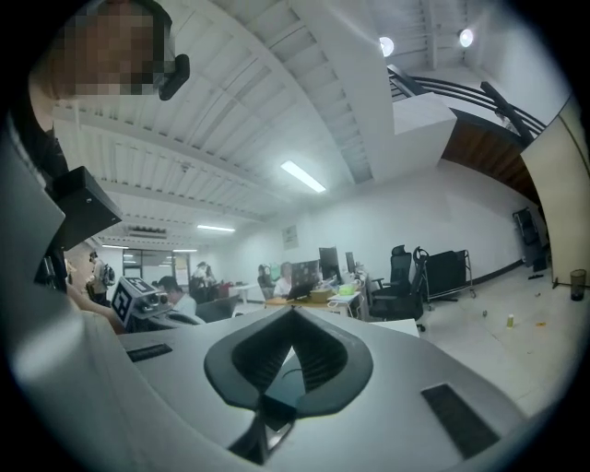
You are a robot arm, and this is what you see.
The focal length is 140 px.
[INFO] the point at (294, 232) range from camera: 5.31 m
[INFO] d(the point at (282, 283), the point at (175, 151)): 3.52 m
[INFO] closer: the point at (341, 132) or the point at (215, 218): the point at (341, 132)
